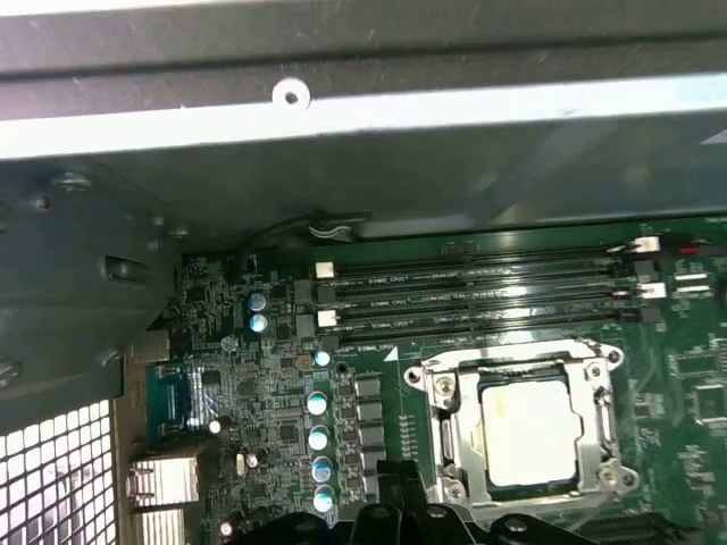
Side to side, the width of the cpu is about 4.5 cm.
